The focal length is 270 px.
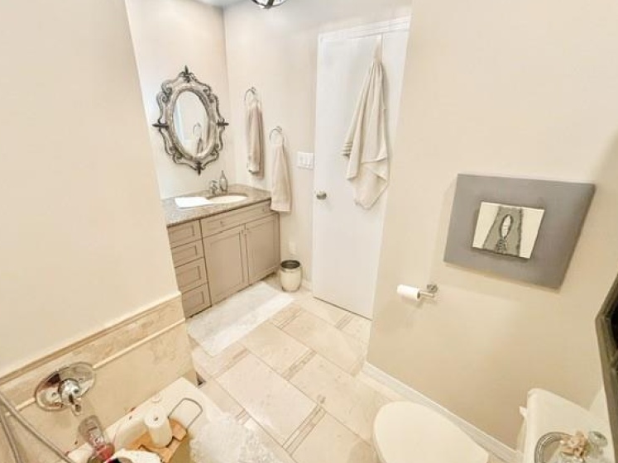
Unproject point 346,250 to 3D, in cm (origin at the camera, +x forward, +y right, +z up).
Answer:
(221, 29, -16)

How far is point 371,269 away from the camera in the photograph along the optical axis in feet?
7.01

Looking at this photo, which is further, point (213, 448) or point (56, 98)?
point (213, 448)

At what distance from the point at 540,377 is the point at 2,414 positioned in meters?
1.84

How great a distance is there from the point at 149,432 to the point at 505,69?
1828 millimetres

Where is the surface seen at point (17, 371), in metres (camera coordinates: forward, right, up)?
(0.78, -0.87, -0.42)

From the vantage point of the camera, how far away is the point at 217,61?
7.96 ft

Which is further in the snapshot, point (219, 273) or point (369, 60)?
point (219, 273)

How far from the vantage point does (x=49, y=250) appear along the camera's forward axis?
77 cm

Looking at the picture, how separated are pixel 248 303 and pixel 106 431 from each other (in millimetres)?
1426

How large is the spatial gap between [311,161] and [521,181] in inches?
59.6

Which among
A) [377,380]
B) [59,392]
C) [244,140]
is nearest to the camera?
[59,392]

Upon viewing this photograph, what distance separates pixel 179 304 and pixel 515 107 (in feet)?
4.81

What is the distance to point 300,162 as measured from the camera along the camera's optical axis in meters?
2.31

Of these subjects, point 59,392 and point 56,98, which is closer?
point 56,98

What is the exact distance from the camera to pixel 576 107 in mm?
868

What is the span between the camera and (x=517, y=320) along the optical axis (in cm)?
113

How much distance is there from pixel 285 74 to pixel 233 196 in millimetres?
1126

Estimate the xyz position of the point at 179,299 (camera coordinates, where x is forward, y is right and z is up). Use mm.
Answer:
(1137, -551, -289)

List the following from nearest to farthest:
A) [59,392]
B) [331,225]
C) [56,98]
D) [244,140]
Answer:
[56,98]
[59,392]
[331,225]
[244,140]

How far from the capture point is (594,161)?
0.88 metres

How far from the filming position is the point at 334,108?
1.94 meters

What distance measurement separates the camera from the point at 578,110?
34.1 inches
